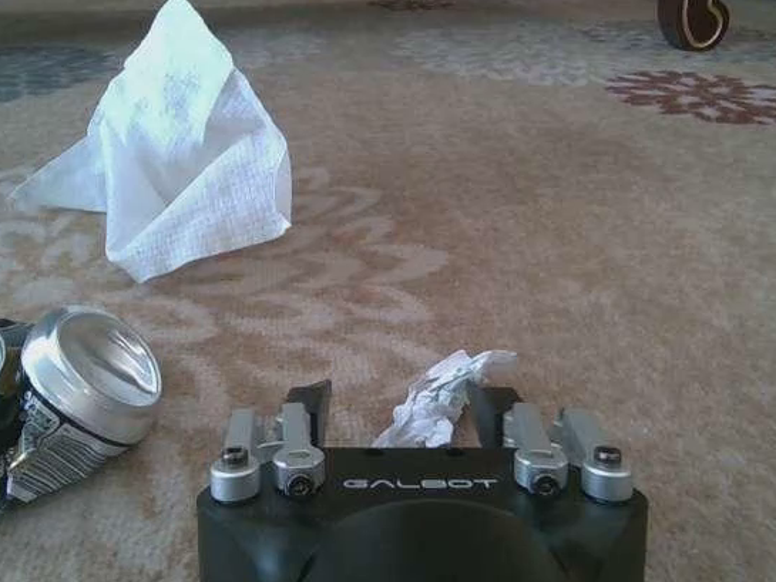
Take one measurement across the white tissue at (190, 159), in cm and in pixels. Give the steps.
Real span ≈ 12.7 cm
Opposite edges: (111, 259), (250, 86)
Span in the image = √((250 - 111)² + (259 - 86)²) = 222 px
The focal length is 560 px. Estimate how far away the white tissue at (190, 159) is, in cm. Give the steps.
Distance = focal length · real span / span in the image = 560 · 12.7 / 222 = 32.0 cm
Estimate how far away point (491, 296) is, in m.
0.30
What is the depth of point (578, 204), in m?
0.40
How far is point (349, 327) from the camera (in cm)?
28.5
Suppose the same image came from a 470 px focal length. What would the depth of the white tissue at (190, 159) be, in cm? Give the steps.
Distance = focal length · real span / span in the image = 470 · 12.7 / 222 = 26.9 cm
